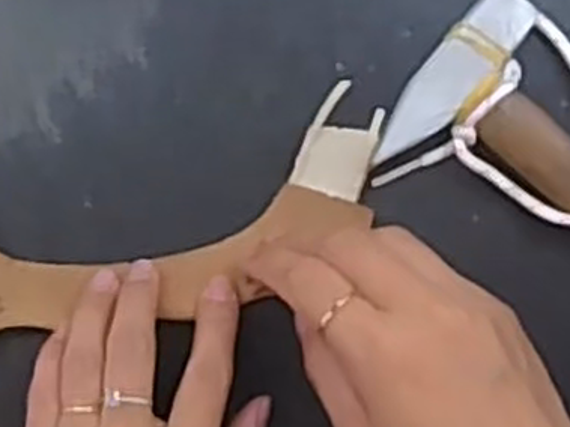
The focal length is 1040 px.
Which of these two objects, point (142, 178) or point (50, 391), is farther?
point (142, 178)

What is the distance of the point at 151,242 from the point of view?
1.398 ft

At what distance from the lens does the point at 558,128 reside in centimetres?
42.4

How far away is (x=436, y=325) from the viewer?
14.14 inches

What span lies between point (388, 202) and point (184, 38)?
106 millimetres

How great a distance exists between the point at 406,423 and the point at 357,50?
154 millimetres

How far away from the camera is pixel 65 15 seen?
427 mm

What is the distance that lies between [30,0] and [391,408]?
0.22m

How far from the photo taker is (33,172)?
423 mm

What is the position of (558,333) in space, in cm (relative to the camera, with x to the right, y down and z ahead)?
(11.1, 4.9, 44.7)

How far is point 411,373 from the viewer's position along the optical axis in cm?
35.6

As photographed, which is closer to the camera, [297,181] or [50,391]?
[50,391]

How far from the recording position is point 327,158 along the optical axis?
0.42 metres

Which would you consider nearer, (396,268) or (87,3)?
(396,268)

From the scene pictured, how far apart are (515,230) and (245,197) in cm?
10.8

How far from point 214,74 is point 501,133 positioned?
0.12m

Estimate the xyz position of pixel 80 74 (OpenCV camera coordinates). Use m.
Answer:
(-0.084, -0.058, 0.426)

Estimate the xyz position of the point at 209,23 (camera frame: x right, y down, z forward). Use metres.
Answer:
(-0.031, -0.077, 0.427)

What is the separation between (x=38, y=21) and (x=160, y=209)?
0.09 meters

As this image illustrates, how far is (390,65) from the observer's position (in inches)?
17.04

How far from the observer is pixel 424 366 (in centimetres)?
35.6
